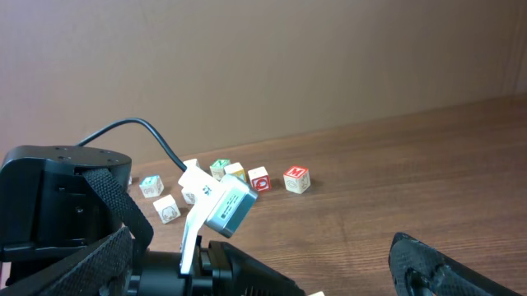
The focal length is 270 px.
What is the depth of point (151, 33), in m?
0.545
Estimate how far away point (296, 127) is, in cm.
62.9
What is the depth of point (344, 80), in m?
0.580
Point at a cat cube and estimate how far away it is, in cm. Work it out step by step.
Position in the image: (297, 181)
Edges: (284, 180), (310, 180)
Size in pixels = 310 − 284 = 26 px
Real size ≈ 4.1 cm
Depth = focal length × real size ÷ size in pixels = 270 × 4.1 ÷ 26 = 42.6 cm
